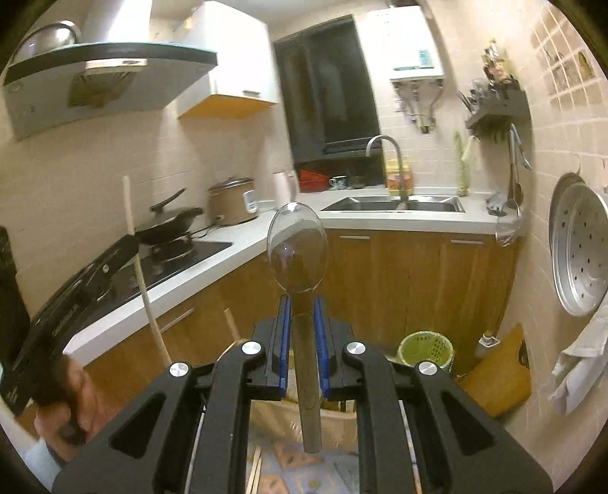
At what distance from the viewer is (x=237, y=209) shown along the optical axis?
3.947ft

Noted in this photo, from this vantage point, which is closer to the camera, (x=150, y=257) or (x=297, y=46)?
(x=150, y=257)

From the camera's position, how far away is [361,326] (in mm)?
1205

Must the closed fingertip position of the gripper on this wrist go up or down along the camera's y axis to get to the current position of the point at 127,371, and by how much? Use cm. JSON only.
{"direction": "down", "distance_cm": 30.5}

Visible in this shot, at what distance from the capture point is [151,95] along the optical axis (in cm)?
74.8

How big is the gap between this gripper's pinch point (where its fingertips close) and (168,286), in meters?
0.619

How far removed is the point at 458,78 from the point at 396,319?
4.396 ft

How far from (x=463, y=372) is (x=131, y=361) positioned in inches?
58.09

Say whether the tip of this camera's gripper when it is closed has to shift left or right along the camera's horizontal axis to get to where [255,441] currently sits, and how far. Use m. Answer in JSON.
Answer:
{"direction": "left", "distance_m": 0.076}

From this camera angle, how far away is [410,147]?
4.068 feet

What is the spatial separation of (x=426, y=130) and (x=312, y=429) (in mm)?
1491

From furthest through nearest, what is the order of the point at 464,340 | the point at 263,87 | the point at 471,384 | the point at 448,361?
1. the point at 263,87
2. the point at 464,340
3. the point at 448,361
4. the point at 471,384

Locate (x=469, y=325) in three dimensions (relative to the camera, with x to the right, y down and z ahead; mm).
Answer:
(794, 375, 866)

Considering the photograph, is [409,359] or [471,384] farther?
[409,359]

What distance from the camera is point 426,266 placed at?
0.906 metres

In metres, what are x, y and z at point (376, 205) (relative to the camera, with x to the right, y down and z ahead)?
(0.378, -0.215, 1.172)

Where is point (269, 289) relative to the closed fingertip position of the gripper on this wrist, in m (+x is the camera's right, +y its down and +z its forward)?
(-0.145, 0.142, 0.839)

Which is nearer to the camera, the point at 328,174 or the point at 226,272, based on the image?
the point at 226,272

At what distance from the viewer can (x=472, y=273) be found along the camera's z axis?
797 millimetres

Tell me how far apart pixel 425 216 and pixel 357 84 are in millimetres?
1046

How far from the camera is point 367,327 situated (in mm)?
1187

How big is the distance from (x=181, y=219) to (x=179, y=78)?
631 millimetres

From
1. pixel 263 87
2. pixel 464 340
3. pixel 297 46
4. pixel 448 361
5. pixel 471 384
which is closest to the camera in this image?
pixel 471 384

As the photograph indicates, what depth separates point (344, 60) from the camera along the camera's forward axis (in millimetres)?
1219

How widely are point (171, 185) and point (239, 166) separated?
1.745 feet

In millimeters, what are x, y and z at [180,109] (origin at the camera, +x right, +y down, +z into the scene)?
(-688, -769, 1015)

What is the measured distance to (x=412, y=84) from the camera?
3.378ft
